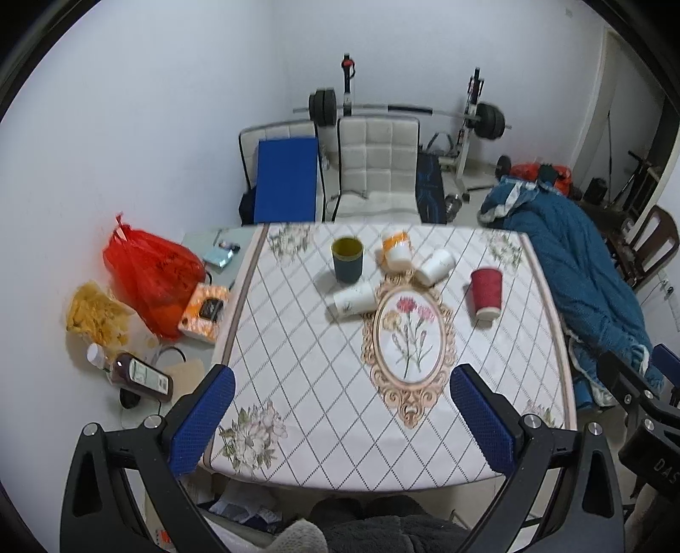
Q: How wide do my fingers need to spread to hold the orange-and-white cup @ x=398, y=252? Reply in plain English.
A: Probably around 72 millimeters.
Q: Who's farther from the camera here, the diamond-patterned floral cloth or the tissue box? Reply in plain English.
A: The more distant is the tissue box.
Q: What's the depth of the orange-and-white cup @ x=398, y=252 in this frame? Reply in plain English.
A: 618 millimeters.
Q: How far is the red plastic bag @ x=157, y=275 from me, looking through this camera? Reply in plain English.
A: It's about 520 millimeters away.
